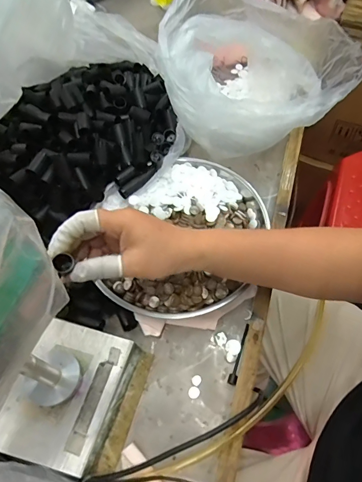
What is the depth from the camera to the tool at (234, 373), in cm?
42.0
